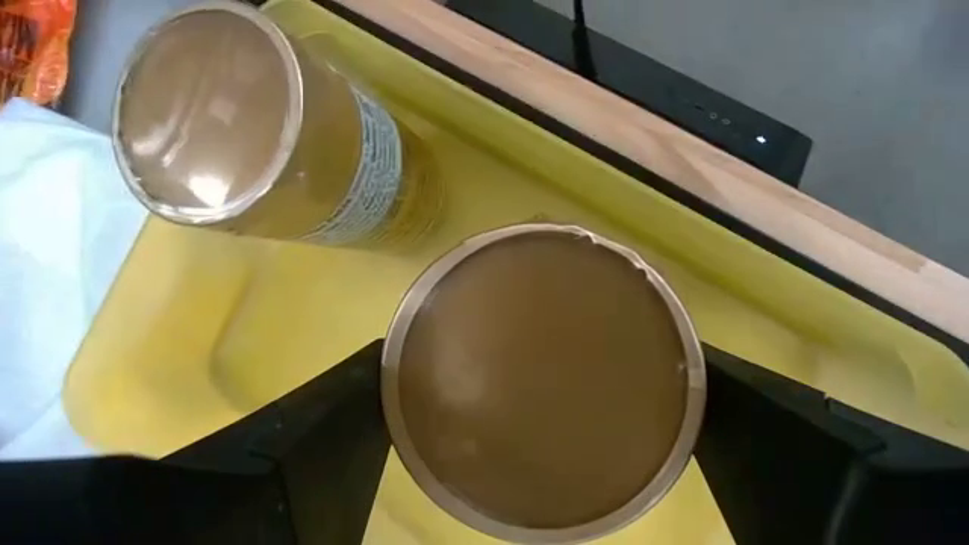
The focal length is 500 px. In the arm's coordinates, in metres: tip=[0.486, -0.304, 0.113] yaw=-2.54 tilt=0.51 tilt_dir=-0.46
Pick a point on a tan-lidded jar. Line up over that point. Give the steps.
Tan-lidded jar: pixel (542, 376)
Where the gripper would land: (542, 358)
Offset right in the image ≈ 0.003 m
Offset up in the image ≈ -0.001 m
Image right, in the arm's axes = (cos(yaw), sin(yaw)) = (cos(-2.54), sin(-2.54)) = (-0.824, -0.566)
Image up, in the arm's axes = (-sin(yaw), cos(yaw)) = (0.566, -0.824)
Move = offset right × image right + offset up × image up = 0.003 × (-0.824, -0.566) + (-0.001) × (0.566, -0.824) = (-0.003, -0.001) m
Goal = tip + move = (0.486, -0.304) + (-0.003, -0.001) = (0.483, -0.305) m
Length of the move = √((-0.003)² + (-0.001)²) = 0.003 m
Already lined up (within 0.02 m)? 0.003 < 0.02, so yes
